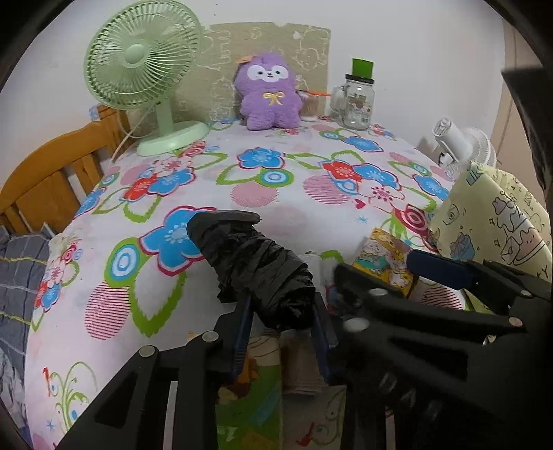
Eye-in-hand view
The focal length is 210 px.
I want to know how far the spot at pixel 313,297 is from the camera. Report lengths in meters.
0.106 m, roughly.
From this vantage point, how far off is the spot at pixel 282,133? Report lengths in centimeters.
Close to 38.8 cm.
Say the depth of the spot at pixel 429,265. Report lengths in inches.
4.8 in, roughly.
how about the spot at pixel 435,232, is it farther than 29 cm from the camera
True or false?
false
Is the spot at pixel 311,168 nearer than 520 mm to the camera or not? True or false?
true
